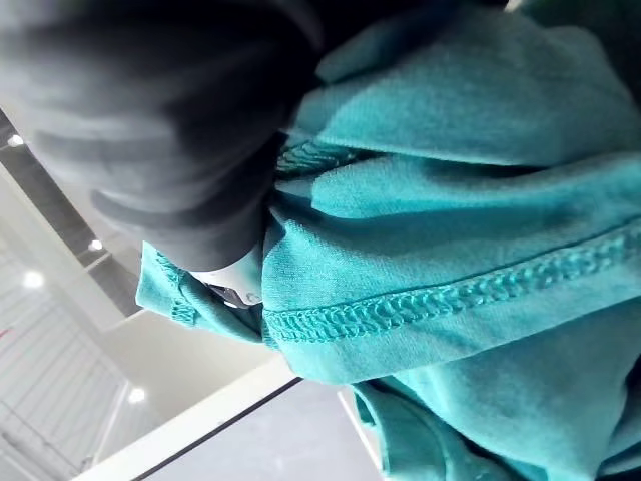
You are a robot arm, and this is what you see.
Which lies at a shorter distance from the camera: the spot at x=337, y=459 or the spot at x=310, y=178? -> It looks like the spot at x=310, y=178 is nearer.
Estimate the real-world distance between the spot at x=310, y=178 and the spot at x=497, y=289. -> My estimate is 49 millimetres.
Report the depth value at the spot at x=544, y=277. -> It's roughly 67 millimetres from the lens.
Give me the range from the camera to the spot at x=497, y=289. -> 67 millimetres, roughly.
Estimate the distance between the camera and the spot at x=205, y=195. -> 68 millimetres or so.
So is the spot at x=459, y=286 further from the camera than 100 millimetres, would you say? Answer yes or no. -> no
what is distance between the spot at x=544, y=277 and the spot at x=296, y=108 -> Around 65 millimetres, point to point.
